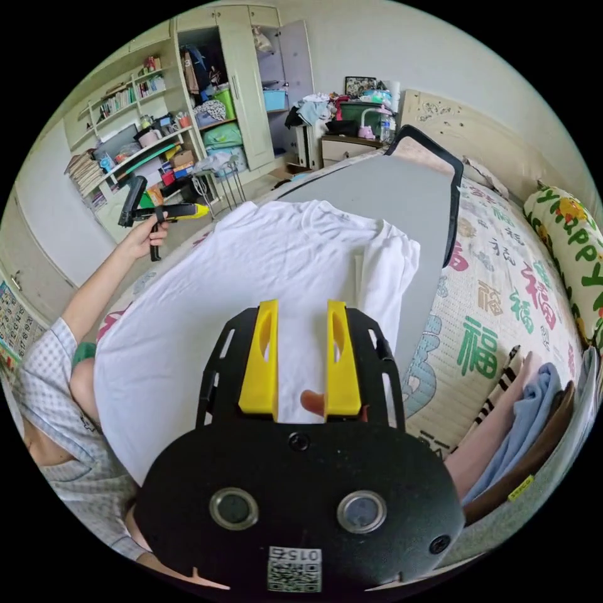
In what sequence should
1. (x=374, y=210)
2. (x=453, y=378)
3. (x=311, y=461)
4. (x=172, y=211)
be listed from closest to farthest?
1. (x=311, y=461)
2. (x=453, y=378)
3. (x=172, y=211)
4. (x=374, y=210)

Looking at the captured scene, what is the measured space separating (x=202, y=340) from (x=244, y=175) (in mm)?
2416

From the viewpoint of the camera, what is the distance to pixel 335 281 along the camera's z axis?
29.6cm

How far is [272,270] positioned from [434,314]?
30.3 cm

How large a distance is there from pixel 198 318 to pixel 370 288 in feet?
0.981

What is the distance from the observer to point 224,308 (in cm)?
28.7

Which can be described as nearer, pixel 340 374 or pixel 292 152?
pixel 340 374

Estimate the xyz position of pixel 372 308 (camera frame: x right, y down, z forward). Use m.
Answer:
(0.110, 0.004, 0.261)

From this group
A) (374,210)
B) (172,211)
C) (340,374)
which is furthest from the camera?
(374,210)

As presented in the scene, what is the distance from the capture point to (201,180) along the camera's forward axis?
3.936 ft

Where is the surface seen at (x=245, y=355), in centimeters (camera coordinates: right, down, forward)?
(-2.6, 2.3, 7.9)

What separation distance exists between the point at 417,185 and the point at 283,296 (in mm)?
743

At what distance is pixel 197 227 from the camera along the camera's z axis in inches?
59.79

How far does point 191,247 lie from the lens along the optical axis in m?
0.417

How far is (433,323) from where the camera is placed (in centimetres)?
24.9

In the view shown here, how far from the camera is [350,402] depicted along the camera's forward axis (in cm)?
6.0

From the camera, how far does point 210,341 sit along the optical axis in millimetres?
256

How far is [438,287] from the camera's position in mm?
284

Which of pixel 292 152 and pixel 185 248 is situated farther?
pixel 292 152

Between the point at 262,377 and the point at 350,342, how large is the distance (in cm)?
4.5

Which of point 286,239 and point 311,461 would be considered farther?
point 286,239

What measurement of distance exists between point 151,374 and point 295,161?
2.936 m

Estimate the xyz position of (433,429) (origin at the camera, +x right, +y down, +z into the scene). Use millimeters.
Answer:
(182, 171, 167)
